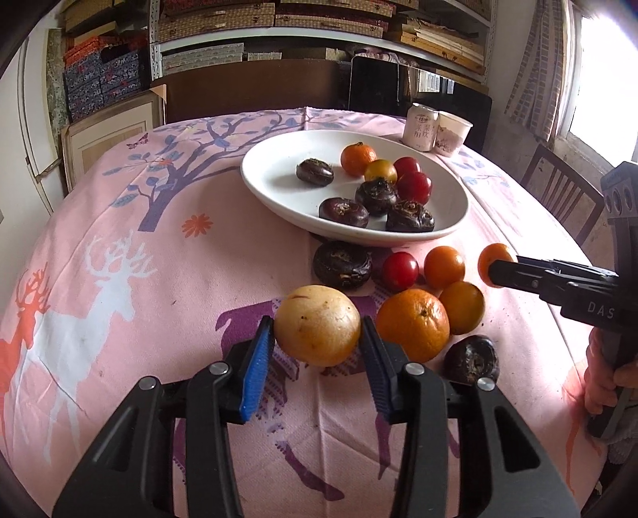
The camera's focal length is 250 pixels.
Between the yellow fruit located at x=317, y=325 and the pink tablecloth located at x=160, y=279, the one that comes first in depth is the yellow fruit.
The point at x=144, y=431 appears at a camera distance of 4.2 cm.
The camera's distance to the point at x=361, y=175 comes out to 27.8 cm.
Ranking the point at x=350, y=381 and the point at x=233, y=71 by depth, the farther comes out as the point at x=233, y=71.
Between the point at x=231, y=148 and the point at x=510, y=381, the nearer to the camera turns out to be the point at x=510, y=381.
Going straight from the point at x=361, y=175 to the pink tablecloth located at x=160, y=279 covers 24.1 cm.
